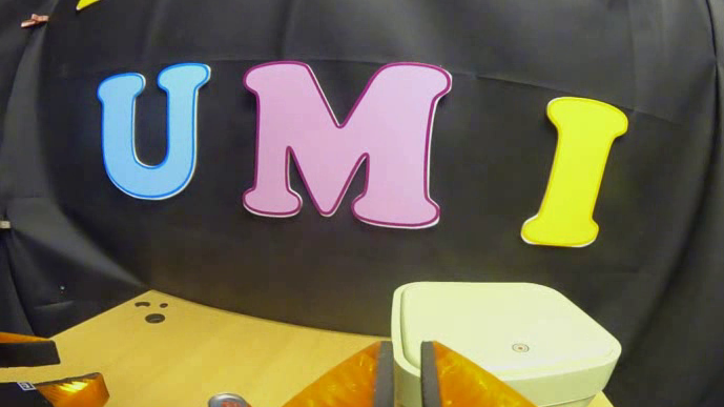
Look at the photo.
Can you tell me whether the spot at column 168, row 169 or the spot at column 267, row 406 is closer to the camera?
the spot at column 267, row 406
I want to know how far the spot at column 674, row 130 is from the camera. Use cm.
43.4 centimetres
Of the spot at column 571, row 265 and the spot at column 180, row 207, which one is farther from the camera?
the spot at column 180, row 207
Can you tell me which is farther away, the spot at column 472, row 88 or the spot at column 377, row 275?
the spot at column 377, row 275
